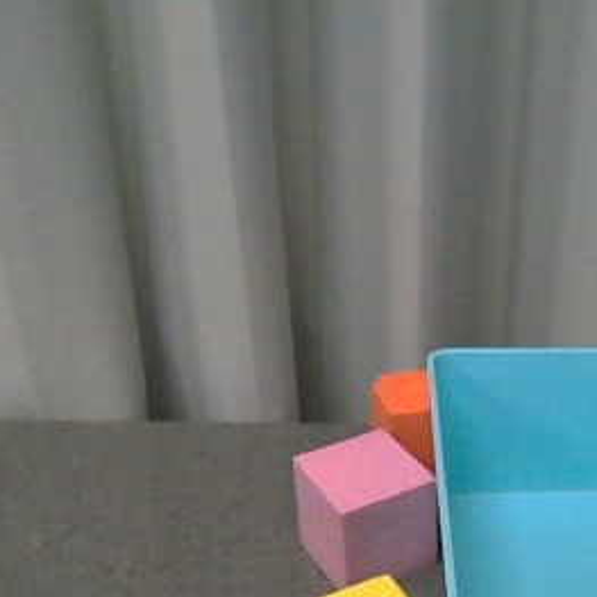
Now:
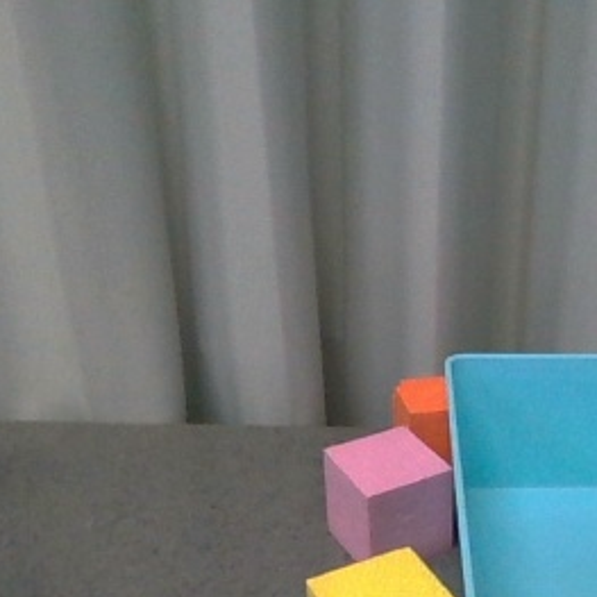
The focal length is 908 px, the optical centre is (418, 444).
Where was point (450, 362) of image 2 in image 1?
[433, 357]
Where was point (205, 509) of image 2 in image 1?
[165, 520]
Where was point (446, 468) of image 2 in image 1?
[428, 478]
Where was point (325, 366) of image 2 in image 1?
[298, 357]
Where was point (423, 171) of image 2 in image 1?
[402, 144]
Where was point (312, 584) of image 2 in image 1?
out of view
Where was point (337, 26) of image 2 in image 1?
out of view
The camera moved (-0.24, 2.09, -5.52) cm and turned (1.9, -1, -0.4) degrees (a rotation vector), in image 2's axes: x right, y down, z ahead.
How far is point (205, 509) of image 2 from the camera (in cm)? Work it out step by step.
Match in image 1: (165, 520)
Lens distortion: small
Corrected for the turn = (165, 520) rotated by (-1.9, 1, 0.4) degrees = (181, 548)
Parallax in y = 548 − 509 = 39 px
Pixels from centre = 548 − 444 = 104 px
Depth = (focal length × move down − pixels from centre × move ahead) / parallax = (908 × 2.09 − 104 × (-5.52)) / 39 = (1897.72 − (-574.08)) / 39 = 2471.8 / 39 = 63.4 cm
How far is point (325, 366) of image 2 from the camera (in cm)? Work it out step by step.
Match in image 1: (298, 357)
Lens distortion: small
Corrected for the turn = (298, 357) rotated by (-1.9, 1, 0.4) degrees = (315, 387)
Parallax in y = 387 − 366 = 21 px
Pixels from centre = 387 − 444 = -57 px
Depth = (focal length × move down − pixels from centre × move ahead) / parallax = (908 × 2.09 − (-57) × (-5.52)) / 21 = (1897.72 − 314.64) / 21 = 1583.08 / 21 = 75.4 cm
